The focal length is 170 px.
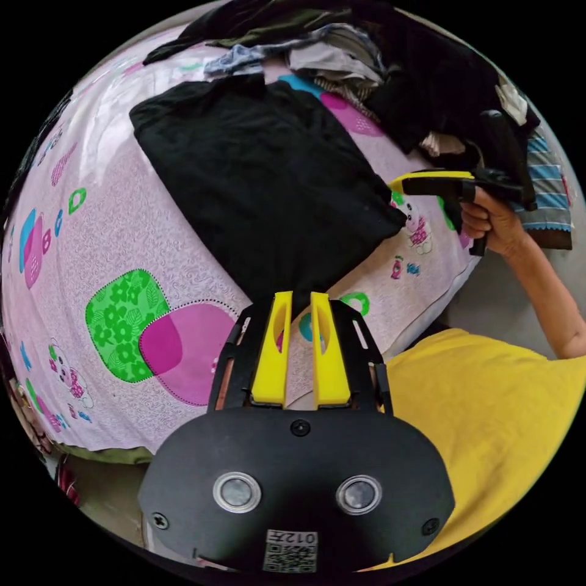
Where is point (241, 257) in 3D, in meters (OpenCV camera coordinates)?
(-0.070, -0.051, 0.212)

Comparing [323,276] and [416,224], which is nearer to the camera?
[323,276]

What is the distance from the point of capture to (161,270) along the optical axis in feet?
0.603

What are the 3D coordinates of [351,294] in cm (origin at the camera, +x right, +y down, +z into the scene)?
(9.2, -0.5, 28.0)

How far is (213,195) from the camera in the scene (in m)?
0.190

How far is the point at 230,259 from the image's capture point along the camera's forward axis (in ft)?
0.684

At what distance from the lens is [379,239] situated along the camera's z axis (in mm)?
257

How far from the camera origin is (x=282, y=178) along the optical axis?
220mm

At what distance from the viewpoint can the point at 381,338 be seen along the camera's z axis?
0.306 metres

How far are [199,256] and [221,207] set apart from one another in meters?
0.070

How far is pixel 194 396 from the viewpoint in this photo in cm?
21.5

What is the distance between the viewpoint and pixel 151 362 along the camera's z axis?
0.191 metres

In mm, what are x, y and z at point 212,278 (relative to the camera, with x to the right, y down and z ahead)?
(-108, -25, 207)

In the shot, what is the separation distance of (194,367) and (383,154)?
0.577 m

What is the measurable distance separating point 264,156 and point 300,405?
1.359 feet

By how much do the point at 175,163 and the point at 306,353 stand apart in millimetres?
350

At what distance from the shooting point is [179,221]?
0.602ft

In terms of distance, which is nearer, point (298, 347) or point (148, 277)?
point (148, 277)

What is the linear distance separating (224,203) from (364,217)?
215mm

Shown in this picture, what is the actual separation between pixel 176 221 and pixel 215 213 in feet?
0.184
